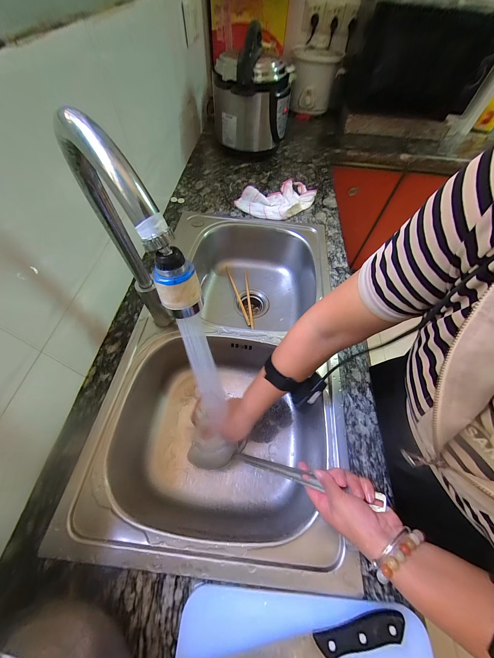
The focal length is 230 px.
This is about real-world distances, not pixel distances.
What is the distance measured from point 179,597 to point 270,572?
117 millimetres

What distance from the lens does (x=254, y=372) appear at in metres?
0.578

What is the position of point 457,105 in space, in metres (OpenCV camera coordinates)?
(0.833, -0.885, 0.906)

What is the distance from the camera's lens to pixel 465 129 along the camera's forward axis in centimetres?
97.4

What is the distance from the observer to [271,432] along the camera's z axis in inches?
20.24

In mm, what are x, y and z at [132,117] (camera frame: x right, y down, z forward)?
(-407, -754, 814)

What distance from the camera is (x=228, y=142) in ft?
2.637

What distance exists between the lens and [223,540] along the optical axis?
0.318 meters

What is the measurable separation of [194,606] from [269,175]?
1.034m

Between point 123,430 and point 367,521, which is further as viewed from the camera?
point 123,430

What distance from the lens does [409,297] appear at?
0.213m

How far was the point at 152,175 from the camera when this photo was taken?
100.0 cm

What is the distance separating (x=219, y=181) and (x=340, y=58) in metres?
0.800

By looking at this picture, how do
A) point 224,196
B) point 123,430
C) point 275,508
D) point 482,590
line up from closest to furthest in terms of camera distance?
point 482,590 → point 275,508 → point 123,430 → point 224,196

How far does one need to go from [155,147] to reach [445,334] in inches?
46.87

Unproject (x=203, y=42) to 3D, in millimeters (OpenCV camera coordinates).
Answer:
(-137, -908, 725)

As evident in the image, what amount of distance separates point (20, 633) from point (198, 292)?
39.5cm

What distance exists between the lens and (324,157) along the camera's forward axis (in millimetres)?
881

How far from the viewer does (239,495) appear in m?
0.453

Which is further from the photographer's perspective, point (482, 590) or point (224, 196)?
point (224, 196)

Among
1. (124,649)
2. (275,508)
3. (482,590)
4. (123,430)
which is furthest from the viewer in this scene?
(123,430)

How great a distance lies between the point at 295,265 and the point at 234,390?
435 mm

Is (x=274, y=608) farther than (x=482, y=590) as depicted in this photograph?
Yes
